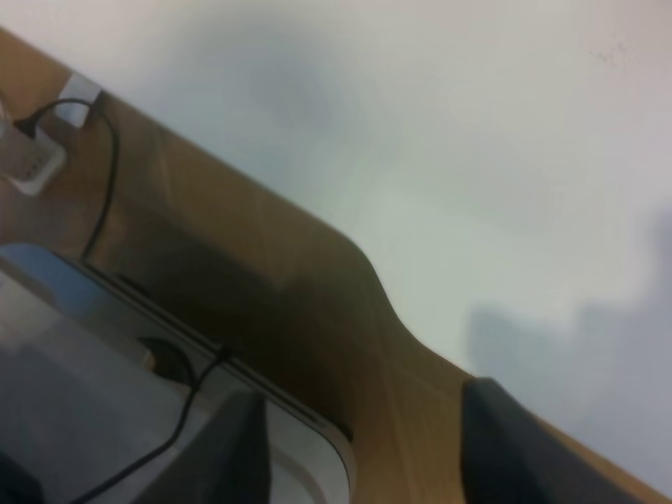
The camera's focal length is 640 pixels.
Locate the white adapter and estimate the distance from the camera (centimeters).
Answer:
<33, 162>, 105.6 centimetres
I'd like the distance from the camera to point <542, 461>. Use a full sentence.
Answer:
Point <542, 461> is at a depth of 8.6 centimetres.
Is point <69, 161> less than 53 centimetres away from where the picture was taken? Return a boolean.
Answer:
False
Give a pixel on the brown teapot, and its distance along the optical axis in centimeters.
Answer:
I'd need a view that shows the brown teapot, and this one doesn't.
